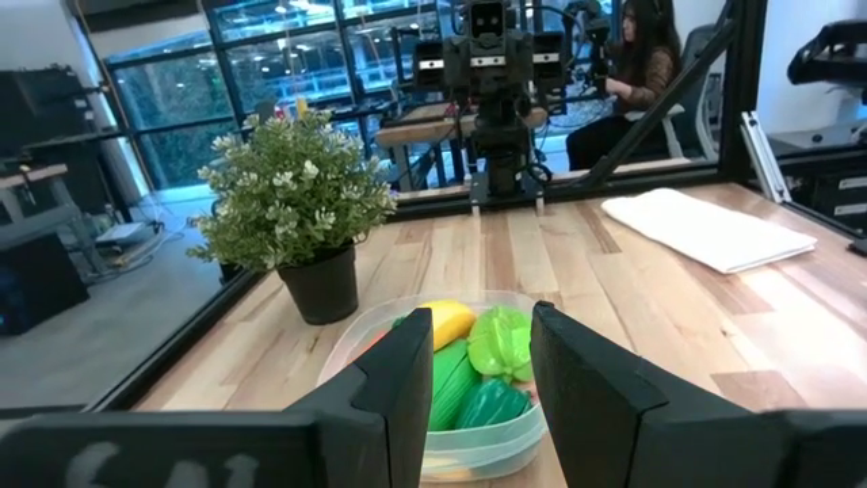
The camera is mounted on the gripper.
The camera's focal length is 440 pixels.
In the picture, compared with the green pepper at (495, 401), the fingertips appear higher.
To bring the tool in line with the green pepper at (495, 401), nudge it right.
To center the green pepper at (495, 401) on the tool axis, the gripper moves 2.5 cm to the right and 12.5 cm down.
